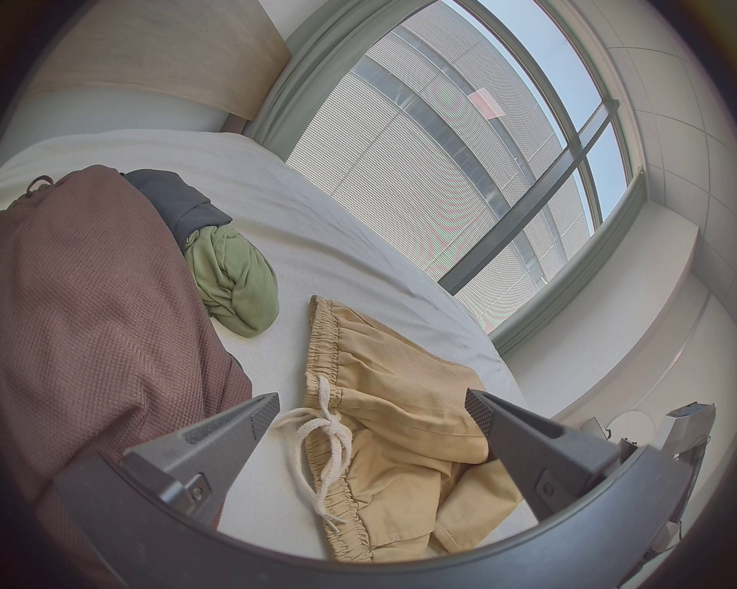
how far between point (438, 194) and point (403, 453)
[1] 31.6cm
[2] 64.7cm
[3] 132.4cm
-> 3
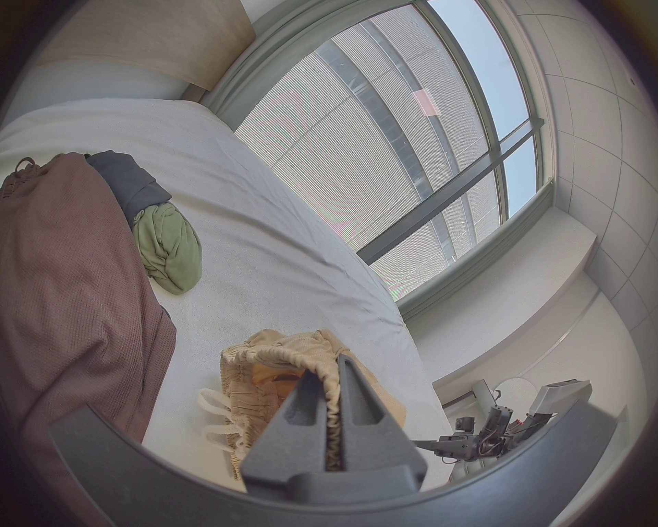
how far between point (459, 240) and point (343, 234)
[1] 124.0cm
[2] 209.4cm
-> 1
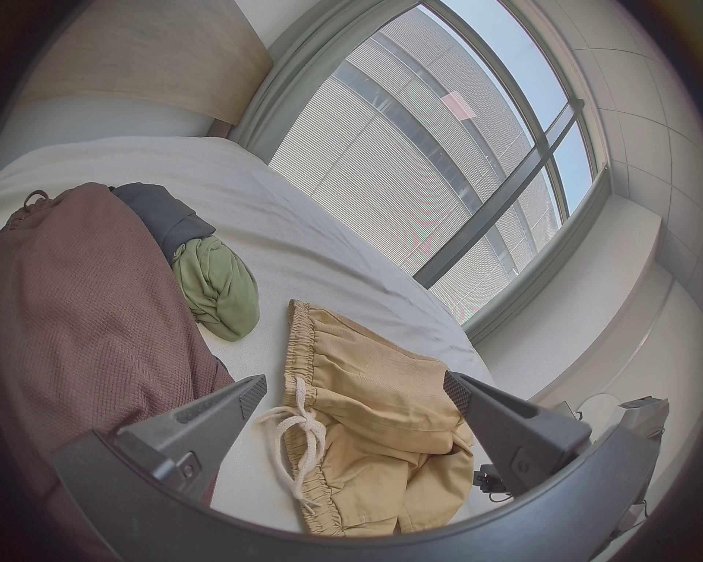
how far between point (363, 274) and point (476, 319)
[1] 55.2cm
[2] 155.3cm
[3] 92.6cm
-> 2
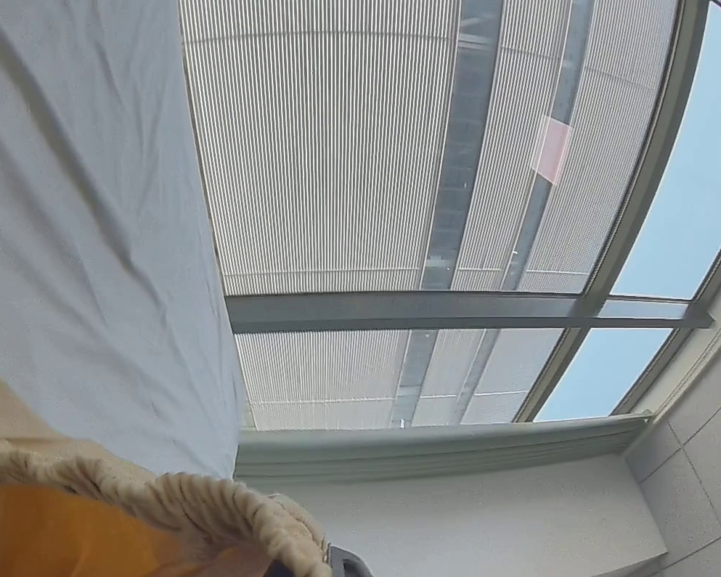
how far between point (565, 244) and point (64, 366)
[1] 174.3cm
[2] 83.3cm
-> 1
